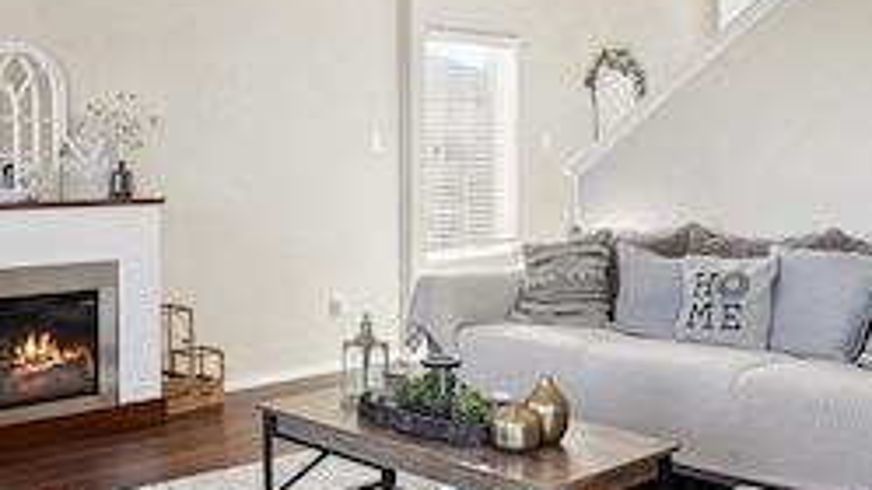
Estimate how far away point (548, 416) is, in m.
3.049
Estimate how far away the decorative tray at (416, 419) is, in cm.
313.7
